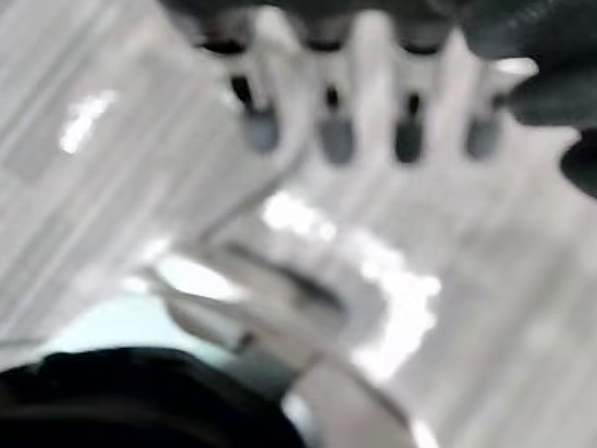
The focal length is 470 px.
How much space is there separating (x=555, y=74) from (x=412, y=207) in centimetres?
55.9

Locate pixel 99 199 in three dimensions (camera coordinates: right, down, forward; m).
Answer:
(-0.244, -0.028, 0.625)

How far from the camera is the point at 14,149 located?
2.083 feet

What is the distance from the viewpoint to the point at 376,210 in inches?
23.95

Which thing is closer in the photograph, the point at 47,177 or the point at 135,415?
the point at 135,415

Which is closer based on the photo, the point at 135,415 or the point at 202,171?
the point at 135,415

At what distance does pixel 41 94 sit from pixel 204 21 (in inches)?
24.20

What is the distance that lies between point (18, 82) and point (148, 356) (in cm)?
59.5

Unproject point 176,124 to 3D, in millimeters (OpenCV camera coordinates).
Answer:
(-150, -122, 622)

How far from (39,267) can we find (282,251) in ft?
0.986

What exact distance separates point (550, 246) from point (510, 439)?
0.882 feet

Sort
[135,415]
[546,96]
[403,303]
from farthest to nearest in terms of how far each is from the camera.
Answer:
1. [403,303]
2. [135,415]
3. [546,96]

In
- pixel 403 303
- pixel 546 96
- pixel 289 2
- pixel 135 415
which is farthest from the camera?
pixel 403 303

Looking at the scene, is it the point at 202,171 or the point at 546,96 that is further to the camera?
the point at 202,171

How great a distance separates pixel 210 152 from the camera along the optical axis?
0.618 metres

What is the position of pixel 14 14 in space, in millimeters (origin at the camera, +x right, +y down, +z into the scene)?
(-342, -253, 641)

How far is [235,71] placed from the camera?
0.130 m

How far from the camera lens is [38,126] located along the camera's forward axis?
634mm

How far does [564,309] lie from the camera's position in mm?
609

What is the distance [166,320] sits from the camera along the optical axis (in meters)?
0.171

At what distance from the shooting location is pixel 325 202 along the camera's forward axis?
1.995 feet

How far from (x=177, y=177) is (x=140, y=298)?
459 mm

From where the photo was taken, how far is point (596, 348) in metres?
0.609
